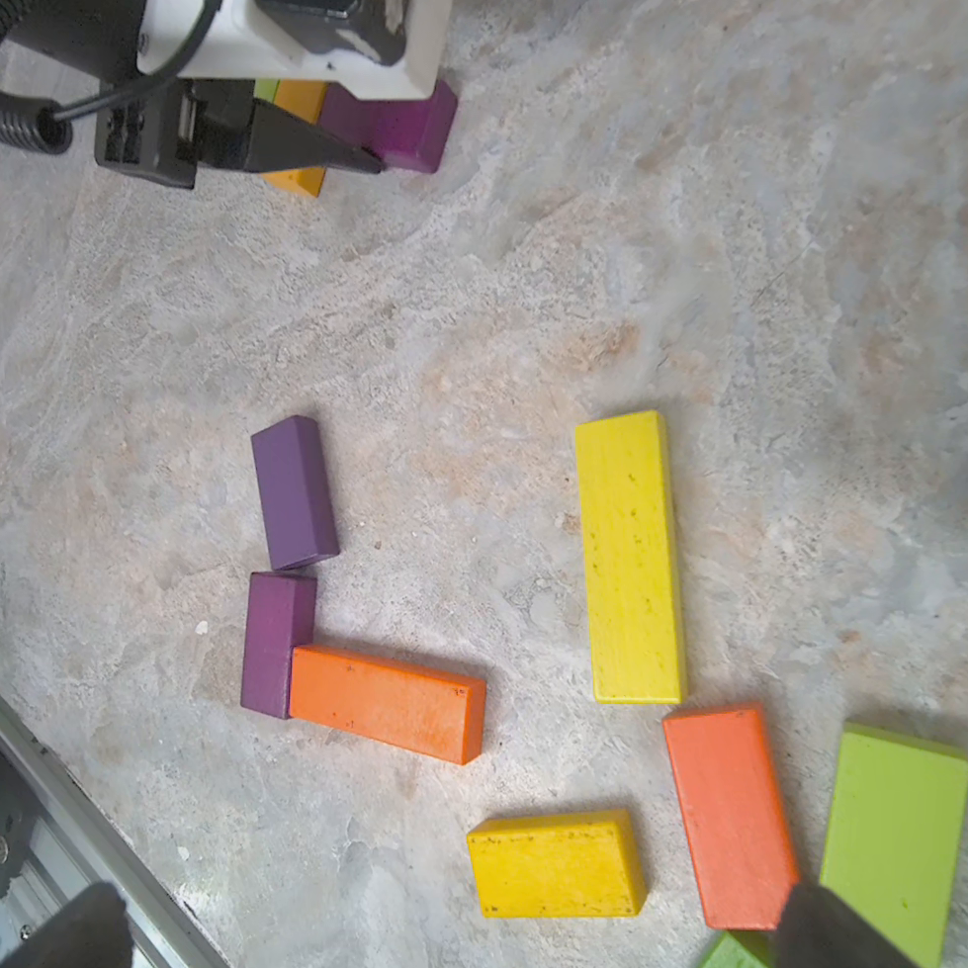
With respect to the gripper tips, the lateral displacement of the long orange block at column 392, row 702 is 3 centimetres to the left.
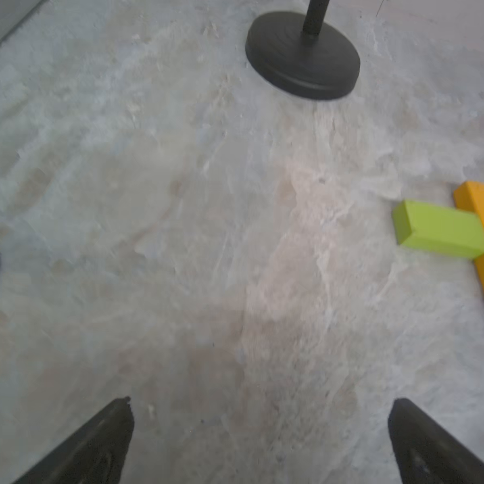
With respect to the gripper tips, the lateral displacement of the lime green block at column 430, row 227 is 12 centimetres to the right.
